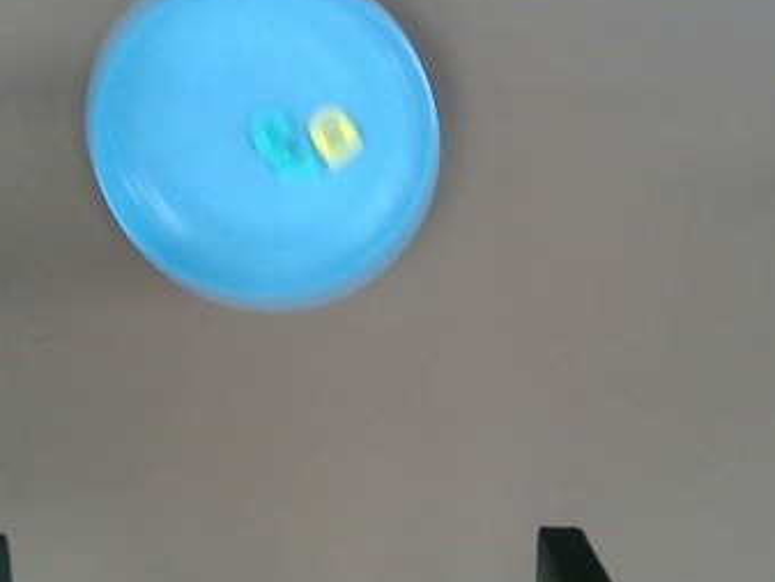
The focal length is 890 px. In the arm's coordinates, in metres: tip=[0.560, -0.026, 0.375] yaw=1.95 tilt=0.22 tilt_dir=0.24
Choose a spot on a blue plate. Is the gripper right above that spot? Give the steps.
Blue plate: at (265, 141)
Going straight down, the gripper lands at: (335, 131)
Gap right in the picture ≈ -0.041 m
Gap up in the picture ≈ -0.006 m
Picture right, in the arm's axes = (cos(yaw), sin(yaw)) = (cos(1.95), sin(1.95)) = (-0.370, 0.929)
Picture up, in the arm's axes = (-sin(yaw), cos(yaw)) = (-0.929, -0.370)
Move = gap right × picture right + gap up × picture up = -0.041 × (-0.370, 0.929) + (-0.006) × (-0.929, -0.370) = (0.021, -0.036) m
Goal = tip + move = (0.560, -0.026) + (0.021, -0.036) = (0.581, -0.062) m
Length of the move = √(0.021² + (-0.036)²) = 0.042 m
Lined up (within 0.02 m)? 0.042 ≥ 0.02, so no
